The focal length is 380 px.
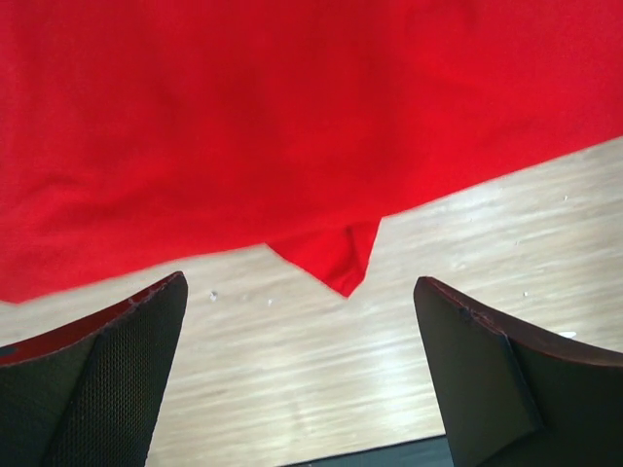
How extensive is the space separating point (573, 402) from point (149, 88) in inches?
10.38

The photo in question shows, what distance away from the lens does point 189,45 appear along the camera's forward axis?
0.768ft

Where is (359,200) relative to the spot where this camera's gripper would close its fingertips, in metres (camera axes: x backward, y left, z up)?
(-0.125, -0.037, 0.043)

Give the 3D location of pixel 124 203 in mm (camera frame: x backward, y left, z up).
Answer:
(-273, 135, 23)

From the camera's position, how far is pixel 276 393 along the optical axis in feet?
1.153

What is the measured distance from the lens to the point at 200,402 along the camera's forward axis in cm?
35.4

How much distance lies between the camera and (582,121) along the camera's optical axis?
10.04 inches

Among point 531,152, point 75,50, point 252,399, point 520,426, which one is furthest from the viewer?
point 252,399

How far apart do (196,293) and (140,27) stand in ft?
0.622

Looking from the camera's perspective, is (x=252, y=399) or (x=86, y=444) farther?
(x=252, y=399)

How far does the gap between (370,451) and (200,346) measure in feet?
0.677

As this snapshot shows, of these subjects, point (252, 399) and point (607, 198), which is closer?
point (607, 198)

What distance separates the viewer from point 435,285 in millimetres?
128

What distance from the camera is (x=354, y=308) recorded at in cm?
31.6

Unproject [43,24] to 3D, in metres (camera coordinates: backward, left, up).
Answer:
(-0.229, 0.163, 0.128)

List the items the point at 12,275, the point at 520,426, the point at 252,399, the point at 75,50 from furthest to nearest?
1. the point at 252,399
2. the point at 12,275
3. the point at 75,50
4. the point at 520,426

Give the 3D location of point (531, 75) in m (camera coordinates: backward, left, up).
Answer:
(-0.244, -0.142, 0.103)

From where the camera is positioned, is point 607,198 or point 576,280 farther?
point 576,280

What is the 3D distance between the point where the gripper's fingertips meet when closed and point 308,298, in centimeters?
16.5

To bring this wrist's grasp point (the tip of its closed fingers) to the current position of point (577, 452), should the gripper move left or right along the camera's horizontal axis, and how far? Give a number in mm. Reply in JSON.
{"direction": "right", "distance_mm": 50}

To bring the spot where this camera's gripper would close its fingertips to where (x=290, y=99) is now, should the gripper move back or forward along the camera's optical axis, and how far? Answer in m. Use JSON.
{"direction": "forward", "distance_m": 0.098}

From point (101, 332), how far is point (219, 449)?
1.161 feet

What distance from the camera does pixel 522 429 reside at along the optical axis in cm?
7.7

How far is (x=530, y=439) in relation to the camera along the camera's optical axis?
7.5 cm

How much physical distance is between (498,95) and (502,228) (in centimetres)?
9.8

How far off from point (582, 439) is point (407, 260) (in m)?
0.237

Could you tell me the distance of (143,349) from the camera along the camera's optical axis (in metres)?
0.107
